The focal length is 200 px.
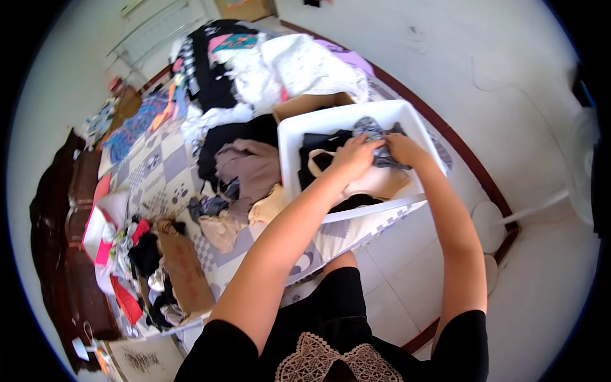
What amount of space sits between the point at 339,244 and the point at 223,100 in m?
0.867

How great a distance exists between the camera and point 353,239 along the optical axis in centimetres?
63.1

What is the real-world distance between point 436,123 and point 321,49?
1.050m

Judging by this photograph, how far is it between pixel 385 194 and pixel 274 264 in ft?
0.984

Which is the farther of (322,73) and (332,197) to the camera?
(322,73)

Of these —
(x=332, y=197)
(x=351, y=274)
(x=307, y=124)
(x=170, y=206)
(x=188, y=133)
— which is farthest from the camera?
(x=188, y=133)

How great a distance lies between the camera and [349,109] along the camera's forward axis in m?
0.497

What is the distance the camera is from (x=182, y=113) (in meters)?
0.935

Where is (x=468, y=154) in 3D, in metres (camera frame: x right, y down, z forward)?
(1.138, -0.243, 1.016)

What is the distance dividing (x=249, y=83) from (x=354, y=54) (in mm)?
574

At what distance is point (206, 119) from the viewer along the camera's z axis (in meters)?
0.842

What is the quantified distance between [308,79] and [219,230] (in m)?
0.657

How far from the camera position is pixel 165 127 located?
96.4 cm

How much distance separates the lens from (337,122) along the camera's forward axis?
50.7cm

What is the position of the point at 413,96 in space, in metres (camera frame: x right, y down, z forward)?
(0.842, -0.733, 1.261)

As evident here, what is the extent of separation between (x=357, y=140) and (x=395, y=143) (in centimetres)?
9.5

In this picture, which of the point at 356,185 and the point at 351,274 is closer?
the point at 356,185

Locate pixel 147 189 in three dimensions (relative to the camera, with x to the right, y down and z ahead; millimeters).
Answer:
(-933, 6, 872)

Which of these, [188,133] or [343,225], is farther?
[188,133]

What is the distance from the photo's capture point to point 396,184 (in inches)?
17.60

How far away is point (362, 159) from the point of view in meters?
0.392

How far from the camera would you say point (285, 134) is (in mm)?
474

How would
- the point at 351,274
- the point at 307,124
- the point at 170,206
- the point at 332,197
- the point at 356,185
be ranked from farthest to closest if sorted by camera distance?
the point at 170,206, the point at 351,274, the point at 307,124, the point at 356,185, the point at 332,197
